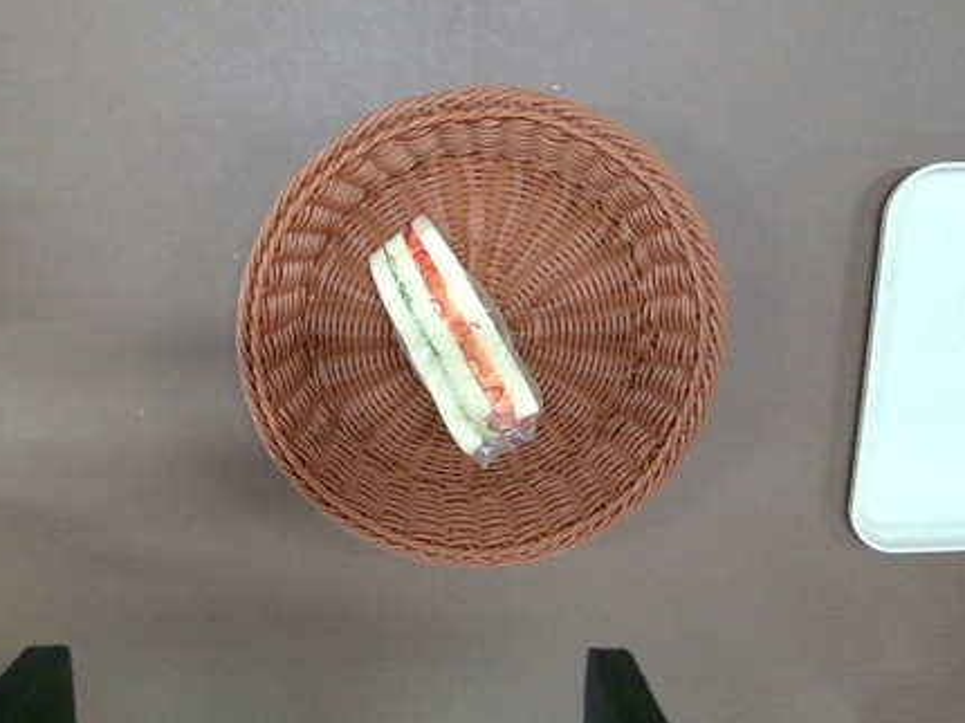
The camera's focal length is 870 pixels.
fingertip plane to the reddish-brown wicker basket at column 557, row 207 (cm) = 39.7
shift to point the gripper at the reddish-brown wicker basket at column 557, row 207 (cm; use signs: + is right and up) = [11.2, 9.6]
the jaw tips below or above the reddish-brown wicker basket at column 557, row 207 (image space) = below
